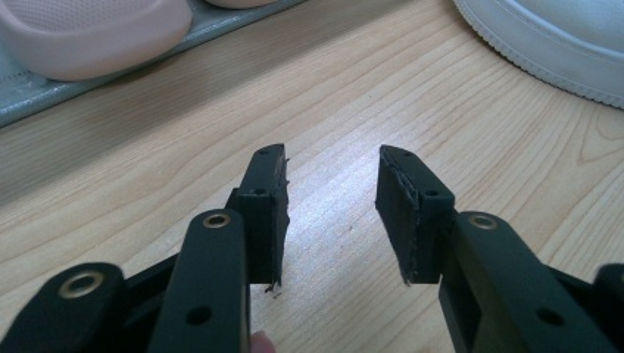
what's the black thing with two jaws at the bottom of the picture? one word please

gripper

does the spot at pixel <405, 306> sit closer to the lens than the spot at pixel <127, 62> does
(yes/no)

yes

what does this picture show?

an open black gripper above a light wooden surface, with pale pink items on a gray rack or tray at the top left and a white rounded object at the top right.

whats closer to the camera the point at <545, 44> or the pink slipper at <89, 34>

pink slipper

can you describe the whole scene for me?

a black two-fingered gripper is open over a light wood-grain surface, with nothing between its jaws. at the top left, parts of two pale pink items that look like slippers sit on a grayish rack or tray. part of a white rounded object with a ridged edge shows at the top right.

